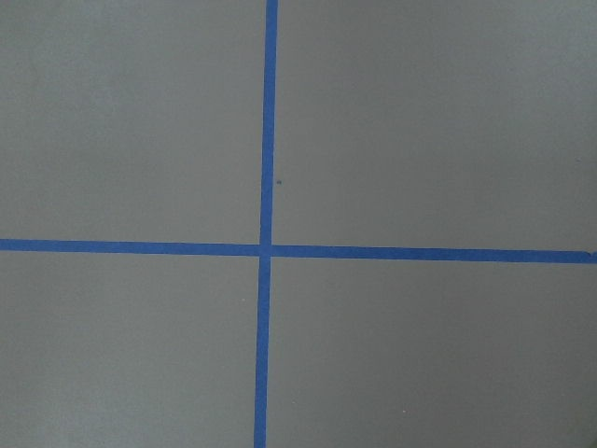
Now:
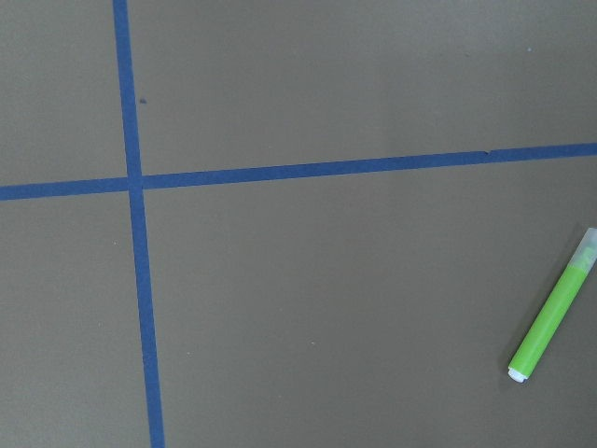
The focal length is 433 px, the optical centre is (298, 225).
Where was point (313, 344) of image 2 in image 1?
[405, 413]
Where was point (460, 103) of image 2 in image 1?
[567, 204]
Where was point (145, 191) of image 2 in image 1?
[272, 258]
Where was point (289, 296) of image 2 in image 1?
[387, 365]
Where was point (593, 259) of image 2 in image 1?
out of view
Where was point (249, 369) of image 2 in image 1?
[345, 425]
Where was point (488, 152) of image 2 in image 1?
[592, 253]
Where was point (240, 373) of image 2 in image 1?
[336, 428]
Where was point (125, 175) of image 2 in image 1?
[258, 242]
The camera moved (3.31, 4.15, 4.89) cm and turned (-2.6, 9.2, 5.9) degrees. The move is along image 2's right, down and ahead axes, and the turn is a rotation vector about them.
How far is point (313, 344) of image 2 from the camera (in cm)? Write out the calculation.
In image 1: (405, 413)
Lens distortion: small
With the camera's turn undone = (405, 413) rotated by (2.6, -9.2, -5.9) degrees = (349, 377)
Shift in x = 349 - 313 = 36 px
Pixels from centre = 349 - 298 = 51 px
Depth = (focal length * move right - pixels from centre * move ahead) / shift = (433 * 3.31 - 51 * 4.89) / 36 = (1433.23 - 249.39) / 36 = 1183.84 / 36 = 32.9 cm
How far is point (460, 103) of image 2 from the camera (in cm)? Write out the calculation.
In image 1: (567, 204)
Lens distortion: small
With the camera's turn undone = (567, 204) rotated by (2.6, -9.2, -5.9) degrees = (476, 165)
Shift in y = 165 - 103 = 62 px
Pixels from centre = 165 - 225 = -60 px
Depth = (focal length * move down - pixels from centre * move ahead) / shift = (433 * 4.15 - (-60) * 4.89) / 62 = (1796.95 - (-293.4)) / 62 = 2090.35 / 62 = 33.7 cm
